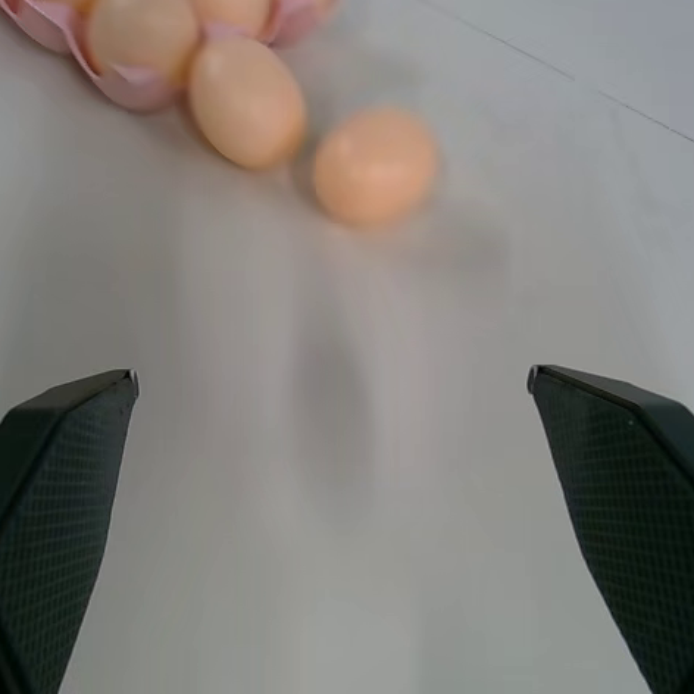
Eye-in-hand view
Prompt: How wide does the egg near [246, 97] measure?
(a) 0.049 m
(b) 0.024 m
Response: (a) 0.049 m

